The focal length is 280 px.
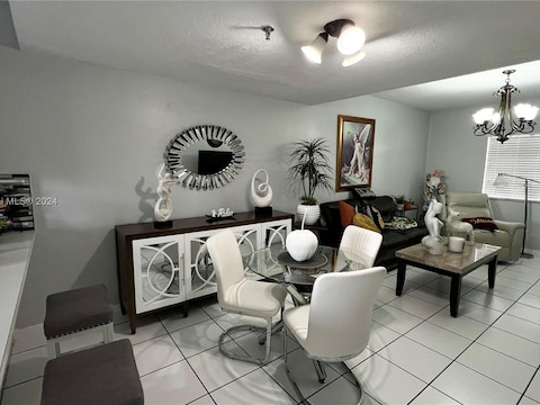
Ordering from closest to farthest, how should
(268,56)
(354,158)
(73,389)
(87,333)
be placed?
(73,389), (87,333), (268,56), (354,158)

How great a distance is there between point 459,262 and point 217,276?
2371 millimetres

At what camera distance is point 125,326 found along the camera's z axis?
2465 mm

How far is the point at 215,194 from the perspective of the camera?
10.1ft

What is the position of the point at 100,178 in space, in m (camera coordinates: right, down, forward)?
(-1.44, -0.21, 2.43)

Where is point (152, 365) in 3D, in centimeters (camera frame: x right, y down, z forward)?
(-83, 115, 202)

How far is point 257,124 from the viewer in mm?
3299

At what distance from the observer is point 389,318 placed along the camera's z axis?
2.65m

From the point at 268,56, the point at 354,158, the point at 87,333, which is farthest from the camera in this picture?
the point at 354,158

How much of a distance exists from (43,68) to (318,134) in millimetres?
2994

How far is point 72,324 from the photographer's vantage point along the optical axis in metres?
1.56

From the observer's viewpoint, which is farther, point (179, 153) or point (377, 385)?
point (179, 153)

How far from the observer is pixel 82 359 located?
46.9 inches

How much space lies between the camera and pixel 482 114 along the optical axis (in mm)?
3583

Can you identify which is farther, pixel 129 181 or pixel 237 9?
pixel 129 181

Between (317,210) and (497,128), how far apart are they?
249cm

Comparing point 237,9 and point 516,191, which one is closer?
point 237,9

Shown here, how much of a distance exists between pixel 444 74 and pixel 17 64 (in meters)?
3.27

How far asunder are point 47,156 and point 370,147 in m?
4.17

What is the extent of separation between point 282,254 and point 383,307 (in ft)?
4.47

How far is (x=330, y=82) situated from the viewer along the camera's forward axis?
265 cm

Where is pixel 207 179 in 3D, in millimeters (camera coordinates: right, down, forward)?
(-654, -243, 2992)

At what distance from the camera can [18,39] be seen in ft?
6.12
